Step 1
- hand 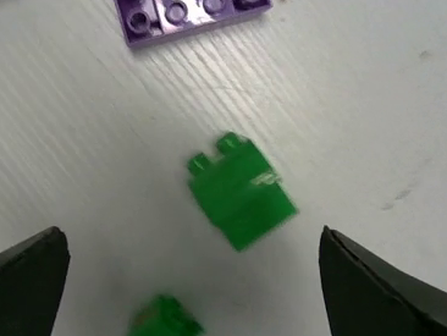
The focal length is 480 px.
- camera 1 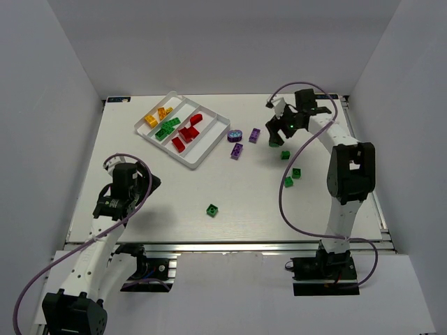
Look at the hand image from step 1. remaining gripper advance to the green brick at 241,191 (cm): 3.4
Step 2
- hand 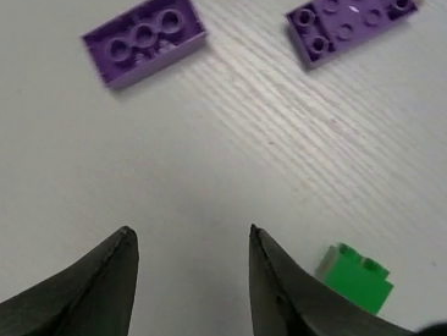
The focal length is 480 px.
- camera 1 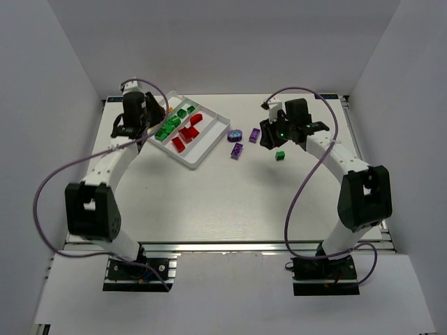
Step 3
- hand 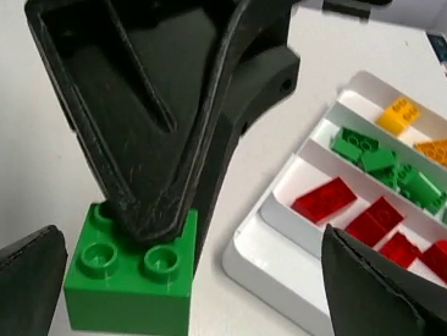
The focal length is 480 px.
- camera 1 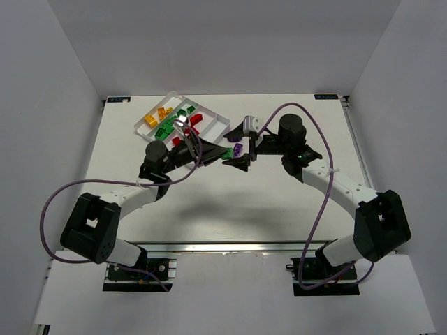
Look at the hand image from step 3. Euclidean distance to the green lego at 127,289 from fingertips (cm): 3.5
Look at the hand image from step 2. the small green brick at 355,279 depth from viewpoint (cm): 24.5
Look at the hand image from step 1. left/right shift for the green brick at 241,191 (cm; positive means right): 1.7
